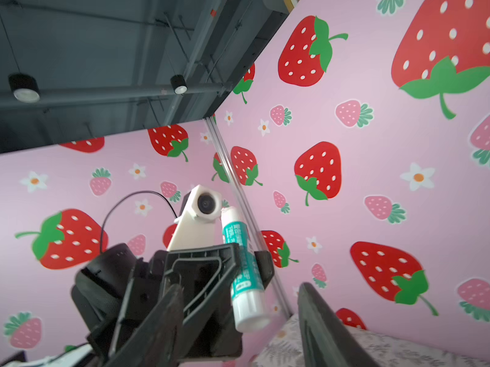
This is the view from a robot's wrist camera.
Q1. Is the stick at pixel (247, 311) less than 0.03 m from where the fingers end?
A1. Yes

